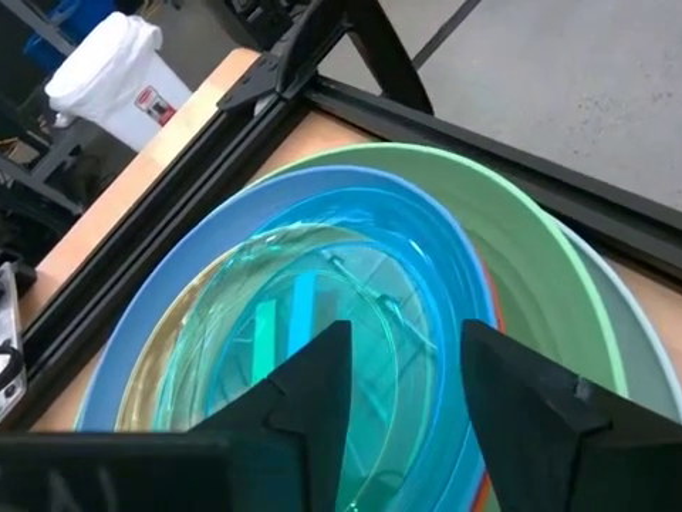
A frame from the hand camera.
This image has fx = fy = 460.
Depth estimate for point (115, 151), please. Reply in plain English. From the viewpoint of this photo, point (115, 151) is 8.1 ft away.
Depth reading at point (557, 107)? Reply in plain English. Along the camera's viewing axis, point (557, 107) is 4.0 ft out.
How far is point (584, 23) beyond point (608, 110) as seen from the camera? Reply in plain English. The depth gap between point (608, 110) and the farther point (584, 23) is 0.6 ft.
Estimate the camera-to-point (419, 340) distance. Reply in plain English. From where the picture was taken, point (419, 340) is about 0.5 ft away.
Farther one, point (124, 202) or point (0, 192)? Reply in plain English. Looking at point (124, 202) and point (0, 192), the one further back is point (0, 192).
